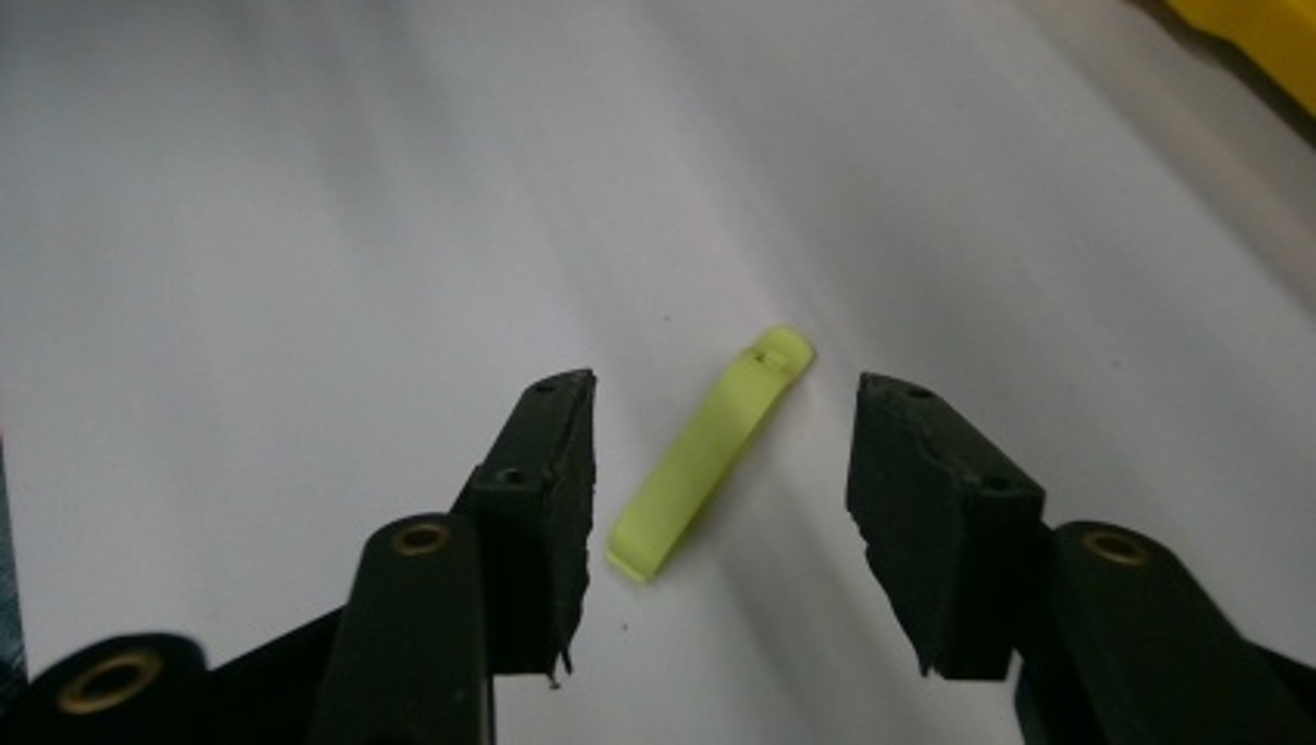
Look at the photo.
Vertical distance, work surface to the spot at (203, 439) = 0.0 cm
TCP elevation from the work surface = 5.0 cm
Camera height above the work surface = 15.8 cm
